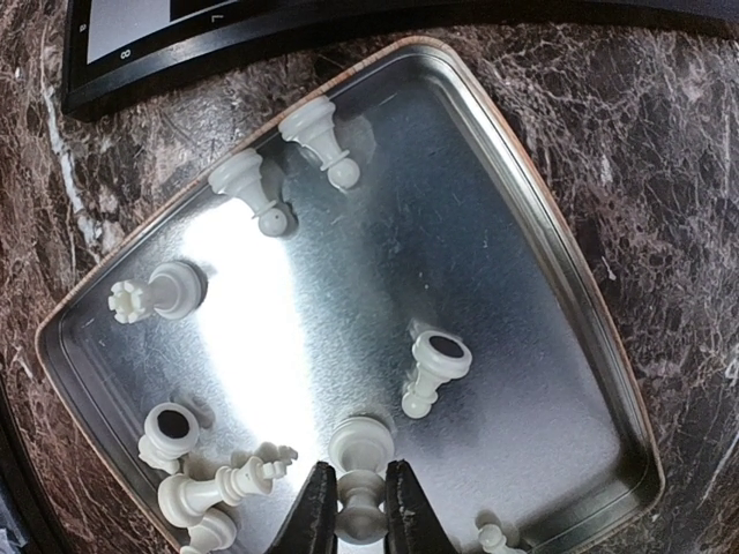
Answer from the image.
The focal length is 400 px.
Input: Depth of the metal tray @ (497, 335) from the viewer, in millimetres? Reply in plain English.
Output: In this image, the depth of the metal tray @ (497, 335) is roughly 107 millimetres.
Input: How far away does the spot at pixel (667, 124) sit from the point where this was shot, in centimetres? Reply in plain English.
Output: The camera is separated from the spot at pixel (667, 124) by 9.4 centimetres.
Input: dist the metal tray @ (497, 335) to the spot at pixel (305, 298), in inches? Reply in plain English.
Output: The metal tray @ (497, 335) and the spot at pixel (305, 298) are 2.2 inches apart.
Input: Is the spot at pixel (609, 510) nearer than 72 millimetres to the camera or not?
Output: no
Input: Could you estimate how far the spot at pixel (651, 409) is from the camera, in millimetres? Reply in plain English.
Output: The z-distance from the camera to the spot at pixel (651, 409) is 105 millimetres.
